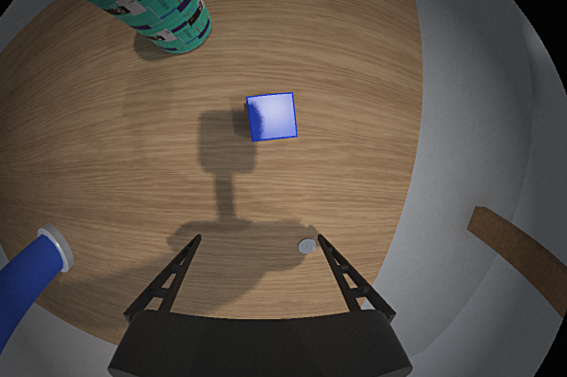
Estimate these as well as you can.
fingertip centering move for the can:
6 cm to the left; 17 cm up.
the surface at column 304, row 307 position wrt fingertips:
7 cm to the right; 14 cm down; 4 cm forward.
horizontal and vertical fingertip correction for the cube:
1 cm to the right; 10 cm up.
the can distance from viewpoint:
7 cm.
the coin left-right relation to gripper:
Right.
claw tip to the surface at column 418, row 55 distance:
27 cm.
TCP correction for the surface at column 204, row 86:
5 cm to the left; 14 cm up.
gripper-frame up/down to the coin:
3 cm down.
